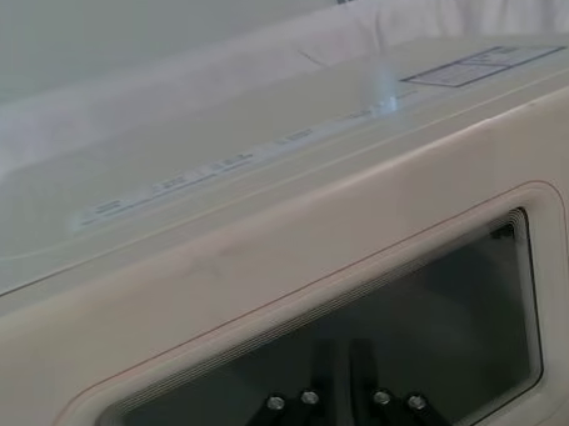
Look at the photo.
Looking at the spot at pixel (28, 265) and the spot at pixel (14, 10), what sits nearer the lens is the spot at pixel (28, 265).
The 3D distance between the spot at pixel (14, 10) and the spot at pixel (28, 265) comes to 61 centimeters.
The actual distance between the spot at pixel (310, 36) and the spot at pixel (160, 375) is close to 45 centimeters.
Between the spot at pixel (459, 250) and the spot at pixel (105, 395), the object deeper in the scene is the spot at pixel (459, 250).
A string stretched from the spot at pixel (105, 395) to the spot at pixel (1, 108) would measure 41 centimeters.
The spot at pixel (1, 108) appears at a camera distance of 50 centimeters.
